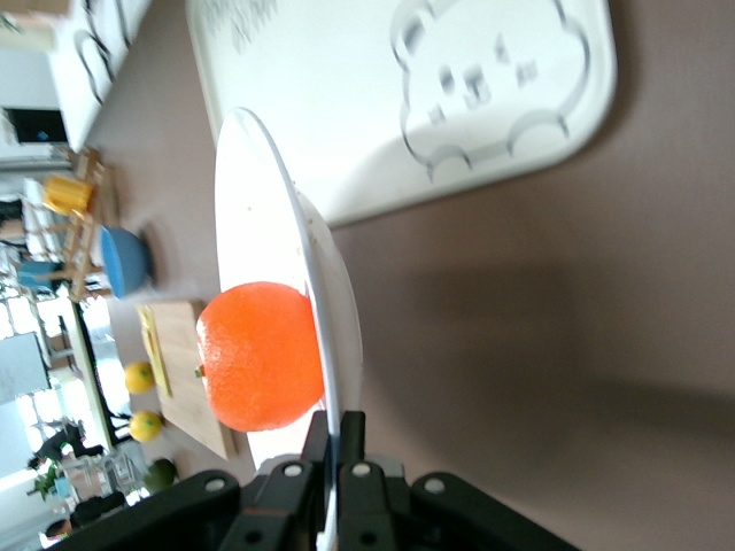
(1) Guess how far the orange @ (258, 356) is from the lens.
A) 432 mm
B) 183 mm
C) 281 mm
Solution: B
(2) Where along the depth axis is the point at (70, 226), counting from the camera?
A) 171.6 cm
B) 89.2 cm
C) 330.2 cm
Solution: B
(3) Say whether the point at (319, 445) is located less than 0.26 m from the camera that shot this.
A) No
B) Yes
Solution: B
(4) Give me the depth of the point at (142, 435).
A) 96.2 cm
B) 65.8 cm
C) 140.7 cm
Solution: A
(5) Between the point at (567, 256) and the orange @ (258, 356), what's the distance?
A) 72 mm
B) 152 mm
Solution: B
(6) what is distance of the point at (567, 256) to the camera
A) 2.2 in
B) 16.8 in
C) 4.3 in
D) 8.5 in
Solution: D
